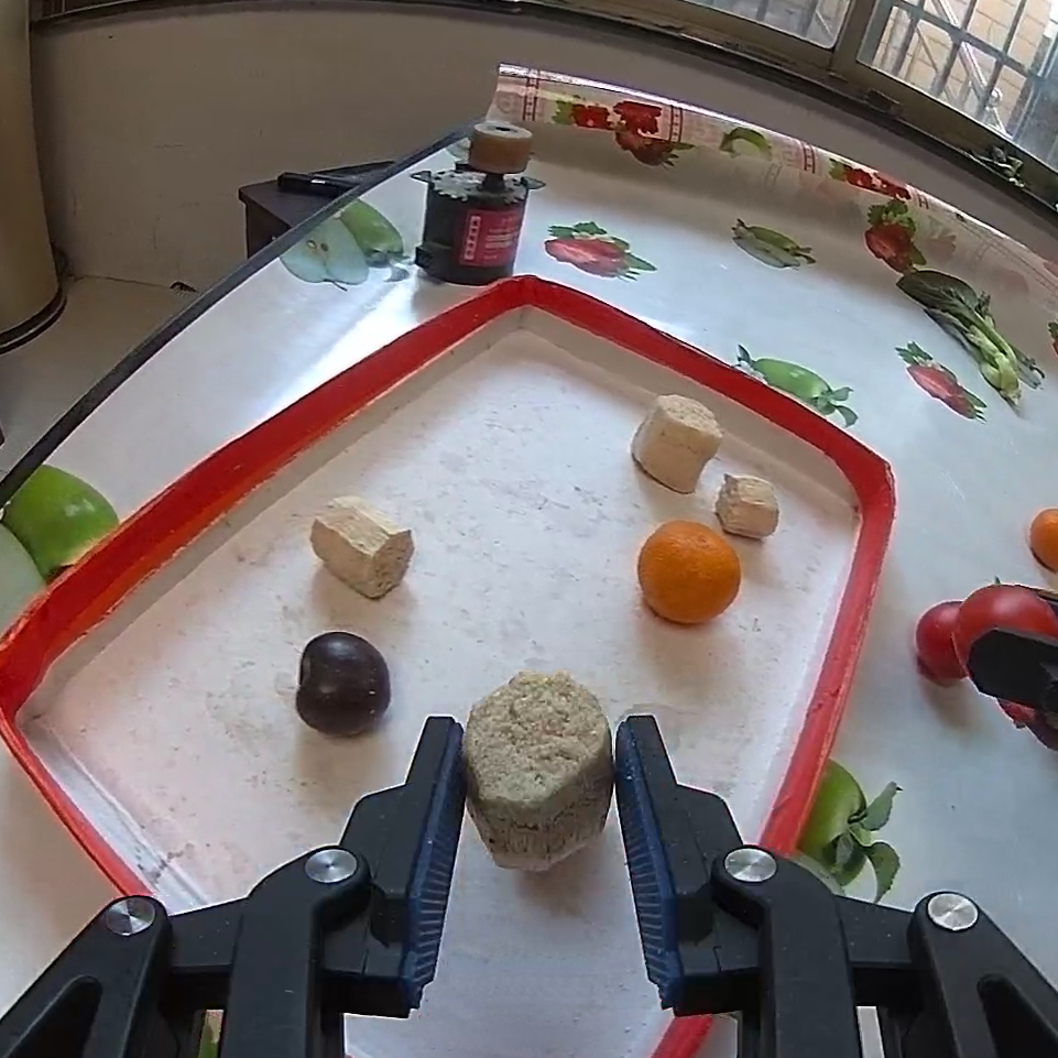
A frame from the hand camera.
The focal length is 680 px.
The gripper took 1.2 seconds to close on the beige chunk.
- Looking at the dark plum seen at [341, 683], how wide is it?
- 2.5 centimeters
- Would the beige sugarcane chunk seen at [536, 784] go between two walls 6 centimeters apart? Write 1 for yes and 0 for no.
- 1
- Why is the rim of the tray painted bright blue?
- The rim of the tray is red, not bright blue.
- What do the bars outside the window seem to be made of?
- The bars outside the window seem to be made of metal.
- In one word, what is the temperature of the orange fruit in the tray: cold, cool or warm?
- Unknown
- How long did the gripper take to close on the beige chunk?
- It took 1.2 seconds to close.
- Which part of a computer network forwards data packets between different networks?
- A router
